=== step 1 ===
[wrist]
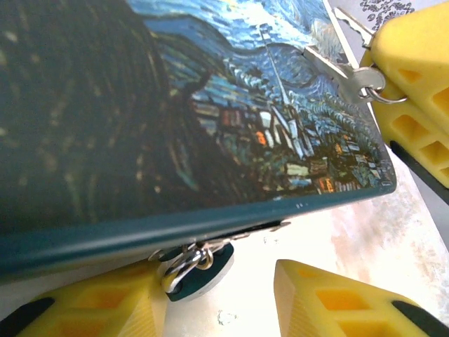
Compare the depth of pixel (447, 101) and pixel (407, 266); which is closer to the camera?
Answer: Pixel (447, 101)
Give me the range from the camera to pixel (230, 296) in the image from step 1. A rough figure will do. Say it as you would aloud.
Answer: Thirteen centimetres
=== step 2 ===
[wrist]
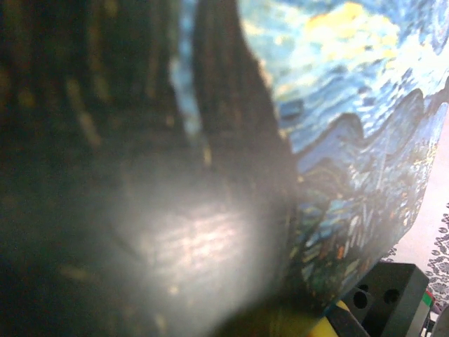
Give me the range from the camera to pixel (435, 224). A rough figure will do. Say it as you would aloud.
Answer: Fifty-six centimetres
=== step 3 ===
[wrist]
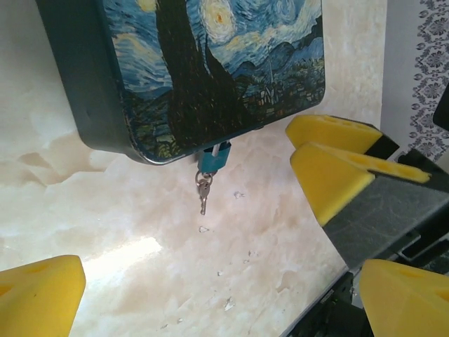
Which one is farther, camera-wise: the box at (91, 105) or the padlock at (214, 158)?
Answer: The padlock
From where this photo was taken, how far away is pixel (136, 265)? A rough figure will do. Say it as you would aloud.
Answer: Twenty centimetres
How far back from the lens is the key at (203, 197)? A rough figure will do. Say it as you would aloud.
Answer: Twenty-four centimetres
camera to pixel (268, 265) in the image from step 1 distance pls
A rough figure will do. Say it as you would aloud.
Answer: Fifteen centimetres
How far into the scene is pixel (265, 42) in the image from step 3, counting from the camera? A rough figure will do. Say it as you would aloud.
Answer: Sixteen centimetres
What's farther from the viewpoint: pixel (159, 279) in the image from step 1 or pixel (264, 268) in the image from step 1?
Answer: Pixel (264, 268) in the image from step 1
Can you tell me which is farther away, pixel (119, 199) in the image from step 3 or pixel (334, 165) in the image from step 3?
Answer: Pixel (119, 199) in the image from step 3
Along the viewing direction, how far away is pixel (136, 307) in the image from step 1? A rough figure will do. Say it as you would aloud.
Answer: Six centimetres
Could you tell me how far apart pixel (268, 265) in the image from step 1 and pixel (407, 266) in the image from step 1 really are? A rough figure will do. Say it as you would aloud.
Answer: Twenty-three centimetres
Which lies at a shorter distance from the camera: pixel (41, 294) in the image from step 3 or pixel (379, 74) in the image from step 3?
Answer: Pixel (41, 294) in the image from step 3
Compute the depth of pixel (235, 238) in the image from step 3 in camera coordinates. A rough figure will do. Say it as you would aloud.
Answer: Twenty-eight centimetres
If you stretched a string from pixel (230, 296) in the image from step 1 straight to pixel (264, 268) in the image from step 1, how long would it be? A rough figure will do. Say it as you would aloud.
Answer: Three centimetres
